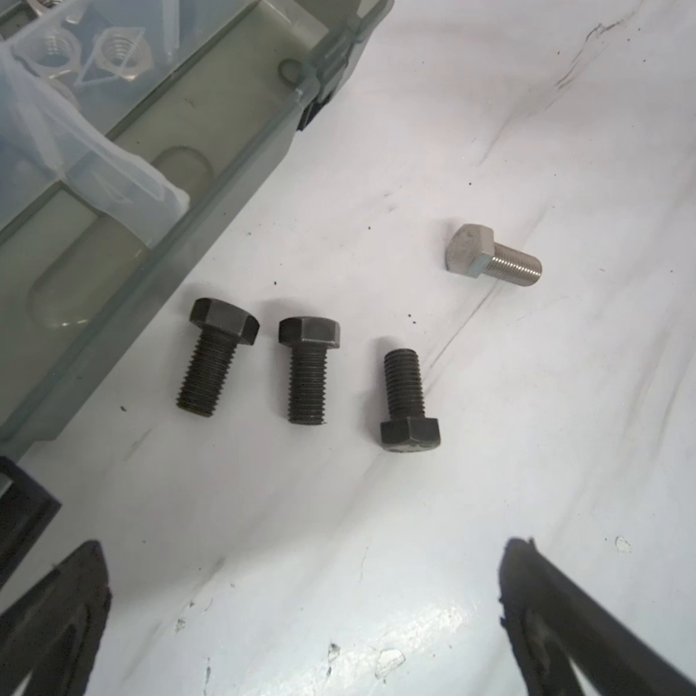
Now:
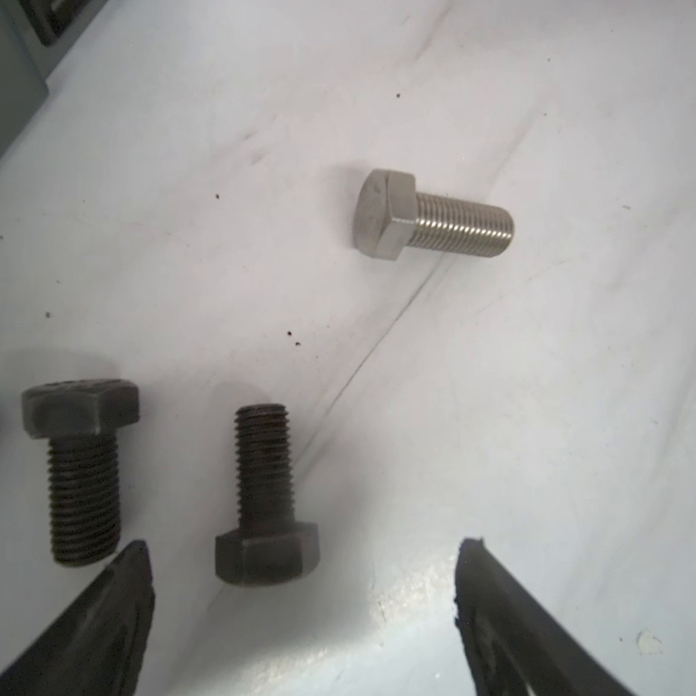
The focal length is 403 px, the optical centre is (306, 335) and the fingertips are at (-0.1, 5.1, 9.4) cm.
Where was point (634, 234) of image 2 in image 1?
[606, 287]
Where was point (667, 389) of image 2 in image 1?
[629, 385]
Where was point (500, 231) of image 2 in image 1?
[534, 271]
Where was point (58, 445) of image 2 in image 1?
[301, 351]
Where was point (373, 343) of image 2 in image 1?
[457, 329]
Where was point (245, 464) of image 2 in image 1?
[399, 380]
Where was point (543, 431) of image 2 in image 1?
[556, 399]
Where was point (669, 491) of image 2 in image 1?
[632, 449]
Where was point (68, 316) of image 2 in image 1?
[286, 286]
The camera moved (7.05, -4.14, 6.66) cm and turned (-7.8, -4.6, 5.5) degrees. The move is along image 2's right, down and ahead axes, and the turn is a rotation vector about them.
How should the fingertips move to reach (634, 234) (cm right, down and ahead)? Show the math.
Same point in image 1: (606, 287)
Lens distortion: small
With the camera's turn undone = (606, 287) rotated by (7.8, 4.6, -5.5) degrees = (661, 191)
Disparity in y = 191 - 234 = -43 px
Pixels from centre = 191 - 335 = -144 px
Depth = (focal length * move down - pixels from centre * move ahead) / disparity = (403 * (-4.14) - (-144) * 6.66) / (-43) = (-1668.42 - (-959.04)) / (-43) = -709.38 / (-43) = 16.5 cm
Right of the camera ~ 13.5 cm
Down from the camera ~ -3.9 cm
From the fingertips = (right, down, depth) - fingertips = (13.5, -3.9, 16.5) - (-0.1, 5.1, 9.4) = (13.6, -9.0, 7.1) cm
Would the fingertips close on that exact spot? no
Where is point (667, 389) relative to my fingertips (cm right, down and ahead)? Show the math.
Same point in image 1: (629, 385)
Lens distortion: small
With the camera's turn undone = (629, 385) rotated by (7.8, 4.6, -5.5) degrees = (686, 297)
Disparity in y = 297 - 389 = -92 px
Pixels from centre = 297 - 335 = -38 px
Depth = (focal length * move down - pixels from centre * move ahead) / disparity = (403 * (-4.14) - (-38) * 6.66) / (-92) = (-1668.42 - (-253.08)) / (-92) = -1415.34 / (-92) = 15.4 cm
Right of the camera ~ 13.9 cm
Down from the camera ~ 1.9 cm
From the fingertips = (right, down, depth) - fingertips = (13.9, 1.9, 15.4) - (-0.1, 5.1, 9.4) = (14.0, -3.2, 6.0) cm
Would the fingertips close on that exact spot? no
